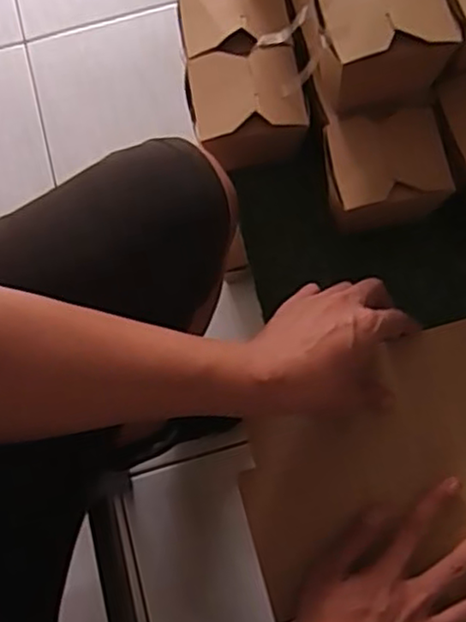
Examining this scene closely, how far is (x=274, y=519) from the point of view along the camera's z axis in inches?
22.40

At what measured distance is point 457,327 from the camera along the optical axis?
59.6 centimetres

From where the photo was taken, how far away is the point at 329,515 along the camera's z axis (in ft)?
1.866

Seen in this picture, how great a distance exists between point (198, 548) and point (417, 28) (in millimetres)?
768

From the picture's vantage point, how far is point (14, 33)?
127.4 cm

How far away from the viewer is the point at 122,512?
3.339 ft

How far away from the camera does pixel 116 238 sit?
1.745 feet

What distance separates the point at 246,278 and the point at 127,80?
0.507 meters

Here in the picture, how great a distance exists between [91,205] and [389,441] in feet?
1.052

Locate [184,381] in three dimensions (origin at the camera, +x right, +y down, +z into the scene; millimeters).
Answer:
(-31, 46, 443)

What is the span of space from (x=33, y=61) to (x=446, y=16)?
37.99 inches

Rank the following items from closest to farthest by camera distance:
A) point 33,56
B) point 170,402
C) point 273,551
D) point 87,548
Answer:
point 170,402
point 273,551
point 87,548
point 33,56

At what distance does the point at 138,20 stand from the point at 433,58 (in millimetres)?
891

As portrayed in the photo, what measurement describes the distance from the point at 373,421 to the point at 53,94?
998mm

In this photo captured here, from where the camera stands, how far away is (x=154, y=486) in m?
1.016

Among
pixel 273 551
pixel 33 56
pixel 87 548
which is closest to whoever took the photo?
pixel 273 551

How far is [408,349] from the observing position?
595mm

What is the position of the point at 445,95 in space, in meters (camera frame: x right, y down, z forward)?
(0.183, -0.186, 0.569)

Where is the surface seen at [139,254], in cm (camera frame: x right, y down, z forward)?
(-7.3, -4.4, 53.4)

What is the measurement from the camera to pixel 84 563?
3.106 ft

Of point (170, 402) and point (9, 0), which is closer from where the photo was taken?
point (170, 402)

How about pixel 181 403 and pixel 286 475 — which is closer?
pixel 181 403

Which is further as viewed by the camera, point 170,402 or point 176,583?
point 176,583
